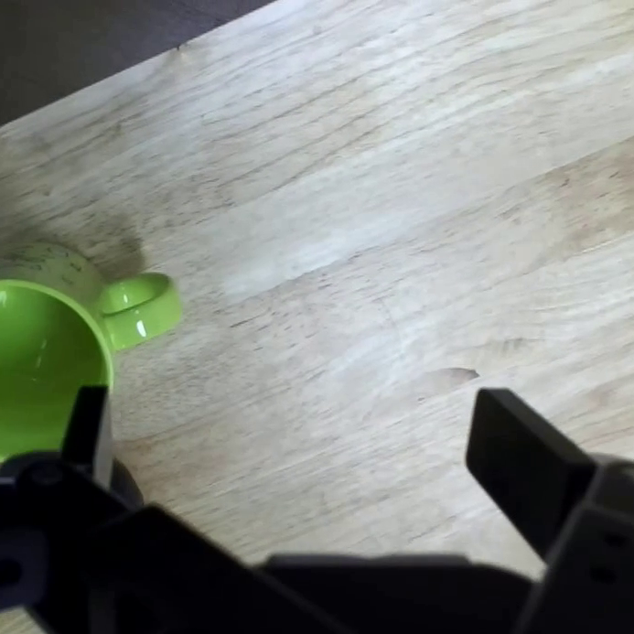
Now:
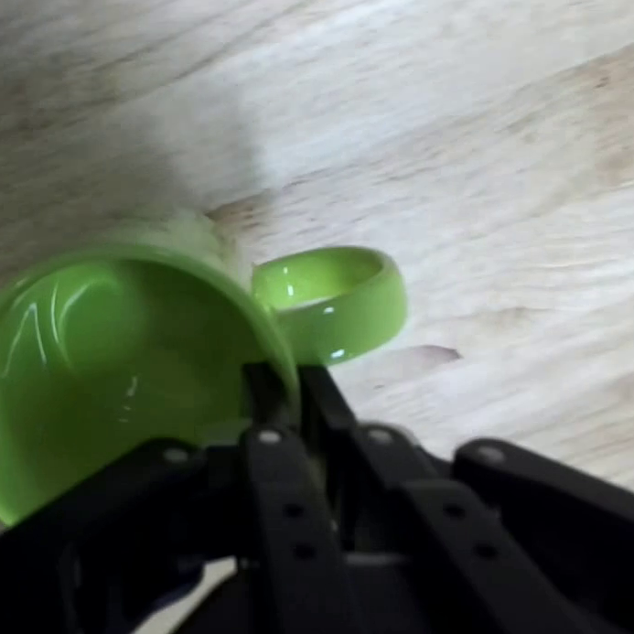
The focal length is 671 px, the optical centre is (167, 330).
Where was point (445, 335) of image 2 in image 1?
[467, 360]
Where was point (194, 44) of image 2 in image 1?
[285, 167]
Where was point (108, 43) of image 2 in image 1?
[228, 168]
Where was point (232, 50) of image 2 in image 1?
[311, 170]
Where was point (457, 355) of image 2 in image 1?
[476, 374]
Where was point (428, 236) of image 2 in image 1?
[449, 290]
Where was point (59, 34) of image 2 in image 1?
[195, 163]
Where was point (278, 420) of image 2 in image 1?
on the gripper
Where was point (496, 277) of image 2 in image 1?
[499, 317]
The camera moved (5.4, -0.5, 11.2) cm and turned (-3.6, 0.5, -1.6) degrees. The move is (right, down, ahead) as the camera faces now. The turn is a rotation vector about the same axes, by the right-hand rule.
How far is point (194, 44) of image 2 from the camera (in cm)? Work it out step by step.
In image 1: (285, 167)
Lens distortion: small
Without the rotation = (285, 167) rotated by (3.6, -0.5, 1.6) degrees = (286, 125)
Disparity in x = 286 − 194 = 92 px
Pixels from centre = 286 − 167 = 119 px
Depth = (focal length × move right − pixels from centre × move ahead) ÷ disparity = (671 × 5.4 − 119 × 11.2) ÷ 92 = (3623.4 − 1332.8) ÷ 92 = 2290.6 ÷ 92 = 24.9 cm
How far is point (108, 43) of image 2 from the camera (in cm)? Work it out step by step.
In image 1: (228, 168)
Lens distortion: small
Without the rotation = (228, 168) rotated by (3.6, -0.5, 1.6) degrees = (228, 125)
Disparity in x = 228 − 108 = 120 px
Pixels from centre = 228 − 167 = 61 px
Depth = (focal length × move right − pixels from centre × move ahead) ÷ disparity = (671 × 5.4 − 61 × 11.2) ÷ 120 = (3623.4 − 683.2) ÷ 120 = 2940.2 ÷ 120 = 24.5 cm
